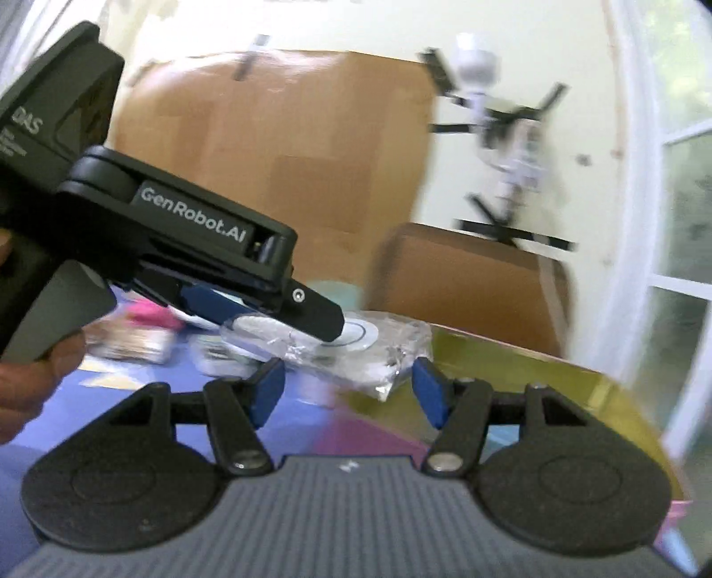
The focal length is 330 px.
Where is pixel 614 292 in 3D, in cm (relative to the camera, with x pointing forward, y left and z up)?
(48.1, -51.4, -1.7)

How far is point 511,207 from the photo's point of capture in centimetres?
53.3

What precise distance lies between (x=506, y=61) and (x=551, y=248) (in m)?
0.382

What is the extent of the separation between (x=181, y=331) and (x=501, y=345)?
0.471 meters

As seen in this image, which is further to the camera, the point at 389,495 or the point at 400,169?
the point at 400,169

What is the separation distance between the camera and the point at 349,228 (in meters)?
0.592

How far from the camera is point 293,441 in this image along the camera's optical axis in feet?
0.842

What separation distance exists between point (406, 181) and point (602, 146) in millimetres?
430

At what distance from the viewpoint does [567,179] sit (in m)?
0.505

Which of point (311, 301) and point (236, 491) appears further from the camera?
point (311, 301)

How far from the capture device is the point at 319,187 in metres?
0.588

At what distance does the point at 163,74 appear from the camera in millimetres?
602

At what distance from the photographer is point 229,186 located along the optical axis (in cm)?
62.1

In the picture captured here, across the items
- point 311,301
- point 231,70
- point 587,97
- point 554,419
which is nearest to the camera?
point 554,419

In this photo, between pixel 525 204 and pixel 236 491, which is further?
pixel 525 204

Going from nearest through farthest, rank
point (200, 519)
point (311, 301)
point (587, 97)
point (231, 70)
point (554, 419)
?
point (200, 519), point (554, 419), point (311, 301), point (587, 97), point (231, 70)

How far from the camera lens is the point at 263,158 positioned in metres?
0.599

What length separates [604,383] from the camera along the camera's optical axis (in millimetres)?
351

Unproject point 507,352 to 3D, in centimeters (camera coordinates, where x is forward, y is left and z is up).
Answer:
(45.3, -24.5, -10.6)

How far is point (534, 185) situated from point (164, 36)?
0.953m

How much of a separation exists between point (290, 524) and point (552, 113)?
27.92 inches

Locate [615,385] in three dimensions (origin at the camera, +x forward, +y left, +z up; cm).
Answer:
(31.5, -35.6, -13.6)

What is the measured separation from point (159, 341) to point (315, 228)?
1.164 feet
